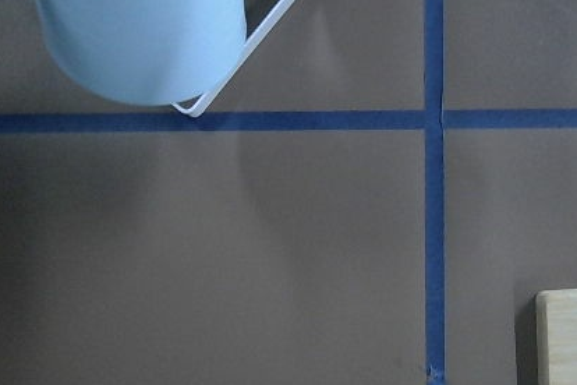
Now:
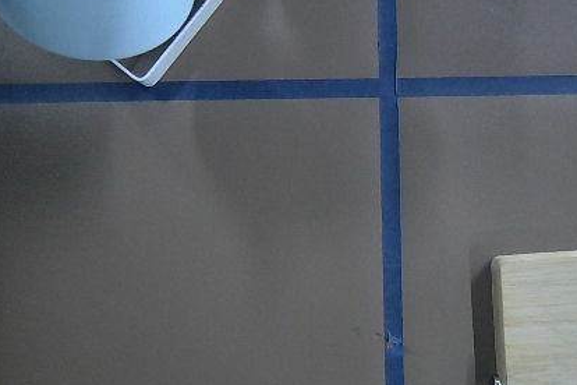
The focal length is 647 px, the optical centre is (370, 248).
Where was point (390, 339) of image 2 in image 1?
[432, 372]
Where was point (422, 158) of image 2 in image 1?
[468, 191]
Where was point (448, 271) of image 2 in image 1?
[491, 305]
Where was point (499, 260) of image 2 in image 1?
[545, 296]
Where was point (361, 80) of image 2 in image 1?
[407, 111]
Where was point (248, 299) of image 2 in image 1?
[291, 330]
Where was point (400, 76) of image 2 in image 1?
[446, 107]
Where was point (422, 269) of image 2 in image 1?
[466, 303]
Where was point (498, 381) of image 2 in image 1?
out of view
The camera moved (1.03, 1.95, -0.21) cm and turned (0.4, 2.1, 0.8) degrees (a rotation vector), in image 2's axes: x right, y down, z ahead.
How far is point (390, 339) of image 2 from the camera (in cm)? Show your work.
Match in image 1: (432, 372)
Lens distortion: small
With the camera's turn undone = (432, 372) rotated by (-0.4, -2.1, -0.8) degrees = (410, 376)
Parallax in y = 376 − 339 = 37 px
Pixels from centre = 376 − 248 = 128 px
Depth = (focal length × move down − pixels from centre × move ahead) ÷ parallax = (647 × 1.95 − 128 × (-0.21)) ÷ 37 = (1261.65 − (-26.88)) ÷ 37 = 1288.53 ÷ 37 = 34.8 cm
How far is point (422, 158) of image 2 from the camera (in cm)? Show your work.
Match in image 1: (468, 191)
Lens distortion: small
With the camera's turn undone = (468, 191) rotated by (-0.4, -2.1, -0.8) degrees = (443, 195)
Parallax in y = 195 − 158 = 37 px
Pixels from centre = 195 − 248 = -53 px
Depth = (focal length × move down − pixels from centre × move ahead) ÷ parallax = (647 × 1.95 − (-53) × (-0.21)) ÷ 37 = (1261.65 − 11.13) ÷ 37 = 1250.52 ÷ 37 = 33.8 cm
